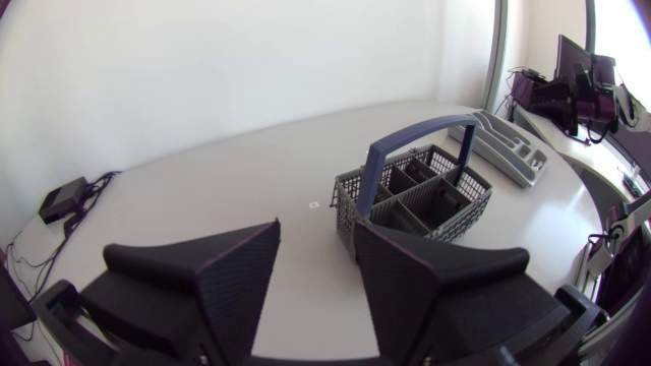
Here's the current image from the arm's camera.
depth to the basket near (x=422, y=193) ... 13 in
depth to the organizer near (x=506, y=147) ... 21 in
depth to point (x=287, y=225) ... 16 in
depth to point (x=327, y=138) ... 26 in
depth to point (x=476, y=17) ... 33 in
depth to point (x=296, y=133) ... 27 in
